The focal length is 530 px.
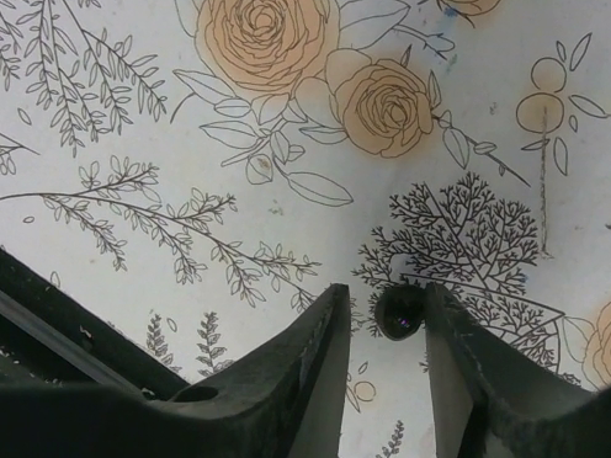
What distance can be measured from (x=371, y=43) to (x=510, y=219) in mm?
63

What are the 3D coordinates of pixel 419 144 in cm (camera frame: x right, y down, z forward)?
(3.3, -2.4, 14.9)

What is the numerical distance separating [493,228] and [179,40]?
106mm

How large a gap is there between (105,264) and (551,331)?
145mm

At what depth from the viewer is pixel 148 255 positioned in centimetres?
18.2

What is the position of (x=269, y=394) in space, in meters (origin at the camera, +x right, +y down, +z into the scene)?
(-0.005, 0.023, 0.075)

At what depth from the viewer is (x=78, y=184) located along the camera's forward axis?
0.598 ft

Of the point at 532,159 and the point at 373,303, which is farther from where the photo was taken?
the point at 373,303

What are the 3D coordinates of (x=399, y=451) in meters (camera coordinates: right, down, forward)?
(0.032, 0.075, 0.176)

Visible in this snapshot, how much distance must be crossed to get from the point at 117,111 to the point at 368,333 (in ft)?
0.34

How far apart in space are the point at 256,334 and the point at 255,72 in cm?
8.3

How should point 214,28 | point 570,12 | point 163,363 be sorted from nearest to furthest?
point 570,12, point 214,28, point 163,363

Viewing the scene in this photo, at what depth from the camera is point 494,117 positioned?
0.14 metres

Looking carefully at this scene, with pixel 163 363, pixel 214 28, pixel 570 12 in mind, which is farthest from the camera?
pixel 163 363

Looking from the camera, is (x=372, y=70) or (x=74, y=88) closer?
(x=372, y=70)

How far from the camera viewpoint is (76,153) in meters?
0.18

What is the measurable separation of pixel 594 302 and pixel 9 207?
0.19 metres

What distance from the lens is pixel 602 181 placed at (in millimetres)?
137

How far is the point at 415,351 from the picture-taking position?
0.17m

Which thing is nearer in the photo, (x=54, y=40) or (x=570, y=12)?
(x=570, y=12)

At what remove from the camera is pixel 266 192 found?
0.542 feet

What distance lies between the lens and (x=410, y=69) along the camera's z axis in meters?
0.14

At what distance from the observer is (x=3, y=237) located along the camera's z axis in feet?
0.64
